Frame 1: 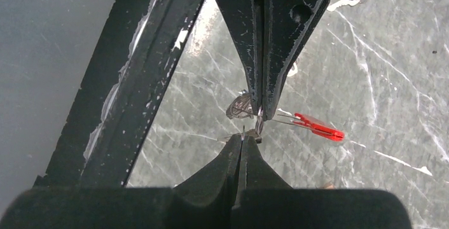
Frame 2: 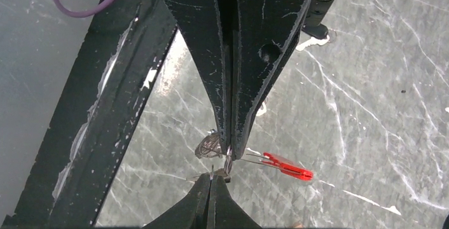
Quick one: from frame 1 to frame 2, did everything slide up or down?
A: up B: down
B
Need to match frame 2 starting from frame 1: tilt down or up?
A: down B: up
B
